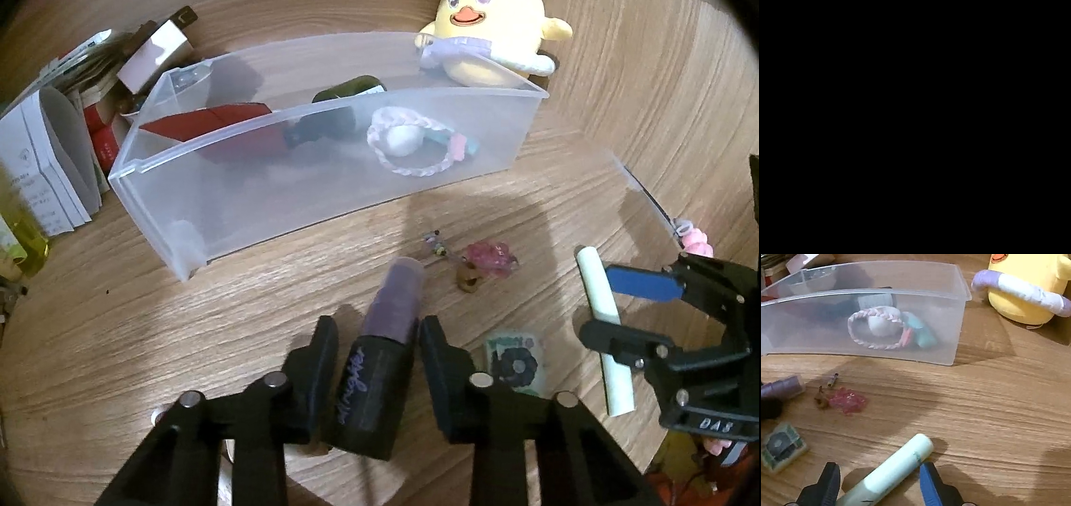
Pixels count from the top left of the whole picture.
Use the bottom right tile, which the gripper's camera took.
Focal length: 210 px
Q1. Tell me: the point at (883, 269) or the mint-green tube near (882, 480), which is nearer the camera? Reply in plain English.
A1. It looks like the mint-green tube near (882, 480) is nearer.

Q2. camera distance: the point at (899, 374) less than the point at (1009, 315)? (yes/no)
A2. yes

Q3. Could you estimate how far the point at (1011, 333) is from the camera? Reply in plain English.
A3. 27.6 cm.

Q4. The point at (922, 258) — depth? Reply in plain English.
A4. It's about 36.8 cm away.

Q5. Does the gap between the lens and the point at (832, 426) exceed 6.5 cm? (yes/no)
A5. yes

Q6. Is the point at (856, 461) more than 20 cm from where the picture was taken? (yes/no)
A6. no

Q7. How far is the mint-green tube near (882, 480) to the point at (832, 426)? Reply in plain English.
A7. Just about 6.6 cm.

